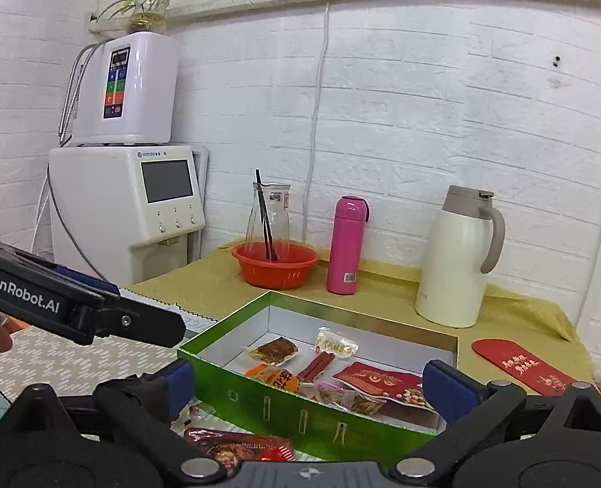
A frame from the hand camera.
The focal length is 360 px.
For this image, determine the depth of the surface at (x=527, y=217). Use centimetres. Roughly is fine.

That's 65 centimetres.

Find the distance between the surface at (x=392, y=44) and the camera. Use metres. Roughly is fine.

Somewhere near 0.70 metres.

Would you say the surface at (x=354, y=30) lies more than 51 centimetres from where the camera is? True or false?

true

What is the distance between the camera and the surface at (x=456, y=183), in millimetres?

I'd estimate 700 millimetres.

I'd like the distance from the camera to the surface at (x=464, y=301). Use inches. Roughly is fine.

24 inches.

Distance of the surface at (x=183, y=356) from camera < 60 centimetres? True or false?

true

